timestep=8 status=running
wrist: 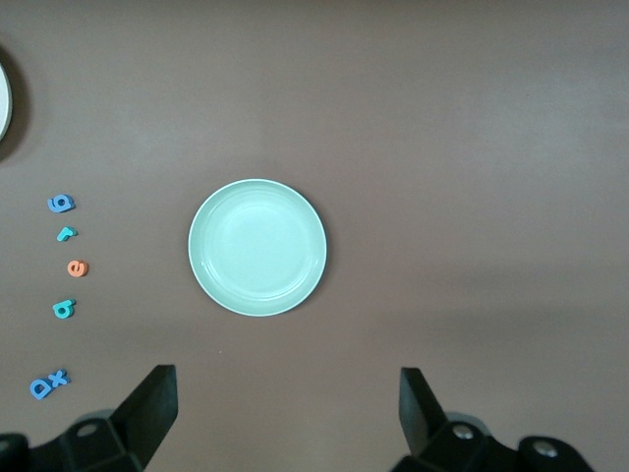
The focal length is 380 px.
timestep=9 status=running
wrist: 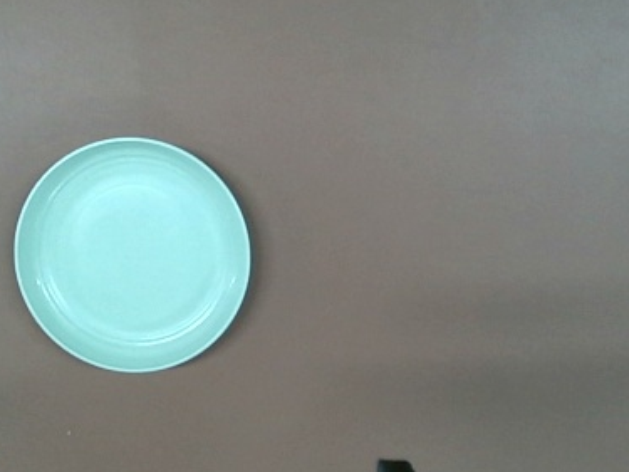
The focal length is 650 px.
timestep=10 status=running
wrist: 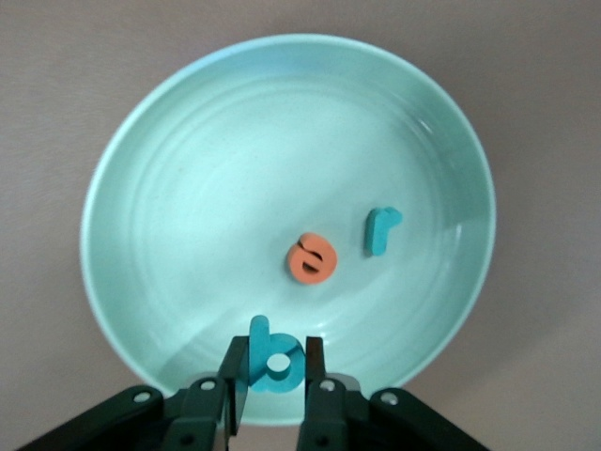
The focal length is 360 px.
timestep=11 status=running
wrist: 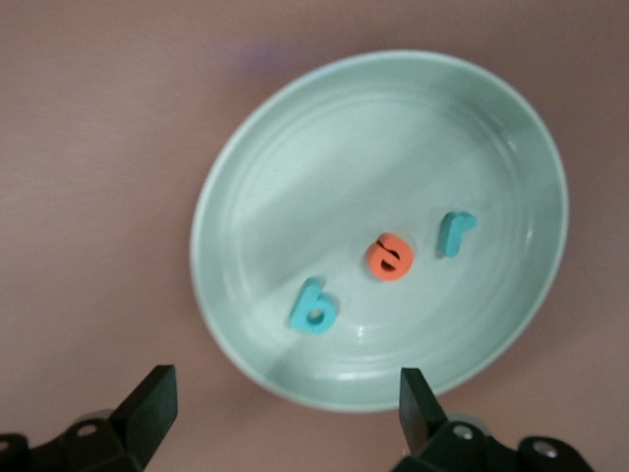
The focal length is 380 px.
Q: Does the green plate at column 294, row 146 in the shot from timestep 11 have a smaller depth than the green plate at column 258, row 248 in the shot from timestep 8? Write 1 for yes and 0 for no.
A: 1
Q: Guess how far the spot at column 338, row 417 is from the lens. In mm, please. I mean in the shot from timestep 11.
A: about 268 millimeters
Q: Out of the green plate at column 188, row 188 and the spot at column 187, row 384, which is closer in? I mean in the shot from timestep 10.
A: the spot at column 187, row 384
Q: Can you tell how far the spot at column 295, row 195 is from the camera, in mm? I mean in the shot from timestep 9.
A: about 561 millimeters
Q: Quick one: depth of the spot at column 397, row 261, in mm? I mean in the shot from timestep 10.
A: about 210 millimeters
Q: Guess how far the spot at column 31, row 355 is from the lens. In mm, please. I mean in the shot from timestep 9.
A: about 558 millimeters
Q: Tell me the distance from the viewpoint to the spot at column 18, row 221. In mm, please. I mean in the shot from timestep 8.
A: about 577 millimeters
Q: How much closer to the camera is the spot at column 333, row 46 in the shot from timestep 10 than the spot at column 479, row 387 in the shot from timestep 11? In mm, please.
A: 128 millimeters
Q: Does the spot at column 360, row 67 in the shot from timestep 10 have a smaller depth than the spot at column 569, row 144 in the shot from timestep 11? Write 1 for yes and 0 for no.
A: 1
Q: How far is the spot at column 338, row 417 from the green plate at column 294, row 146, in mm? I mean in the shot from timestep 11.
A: about 191 millimeters
